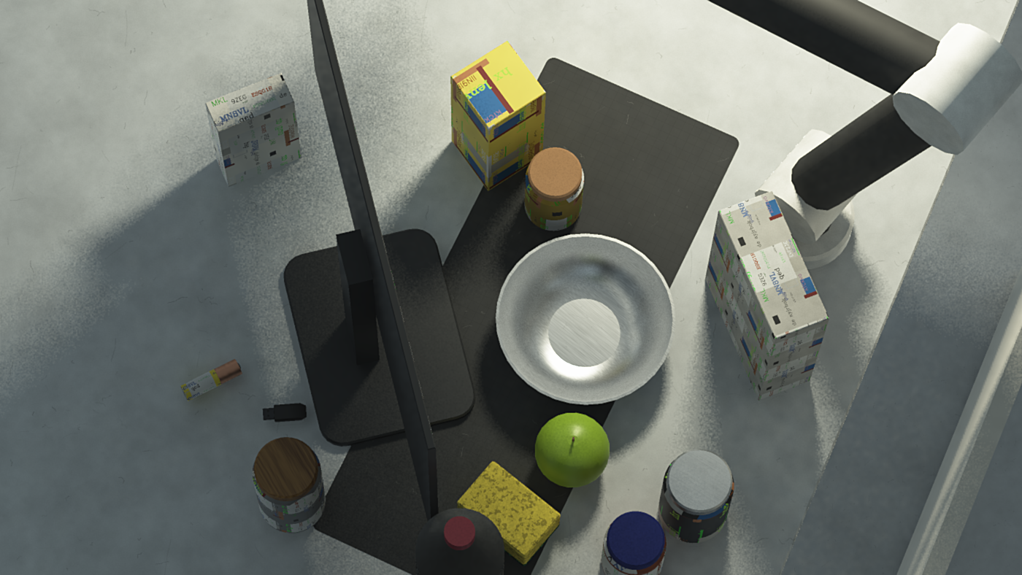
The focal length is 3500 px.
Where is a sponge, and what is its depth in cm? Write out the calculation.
Pixel: (512, 511)
Opposite edges: (474, 483), (544, 542)
Apparent size = sqrt((544 - 474)^2 + (542 - 483)^2) = 92 px
True size ≈ 9.7 cm
Distance from the camera = focal length * true size / apparent size = 3500 * 9.7 / 92 = 369.0 cm
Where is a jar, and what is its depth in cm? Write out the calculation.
Pixel: (289, 484)
Opposite edges: (255, 492), (322, 477)
Apparent size = sqrt((322 - 255)^2 + (492 - 477)^2) = 69 px
True size ≈ 7.0 cm
Distance from the camera = focal length * true size / apparent size = 3500 * 7.0 / 69 = 355.1 cm
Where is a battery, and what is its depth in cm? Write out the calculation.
Pixel: (211, 379)
Opposite edges: (184, 393), (239, 365)
Apparent size = sqrt((239 - 184)^2 + (393 - 365)^2) = 62 px
True size ≈ 6.5 cm
Distance from the camera = focal length * true size / apparent size = 3500 * 6.5 / 62 = 366.9 cm
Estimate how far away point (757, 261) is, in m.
3.558
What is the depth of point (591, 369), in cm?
374.3
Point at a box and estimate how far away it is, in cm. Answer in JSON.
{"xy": [766, 295], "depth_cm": 354.7}
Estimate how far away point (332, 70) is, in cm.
335.9
